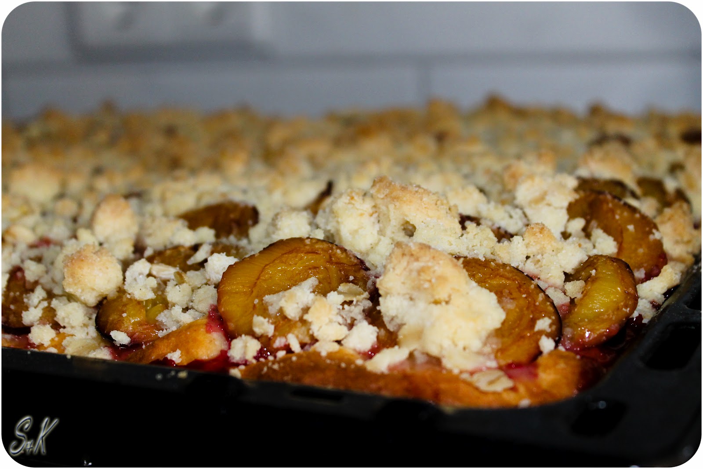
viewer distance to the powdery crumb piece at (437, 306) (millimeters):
263
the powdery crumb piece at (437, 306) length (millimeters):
36
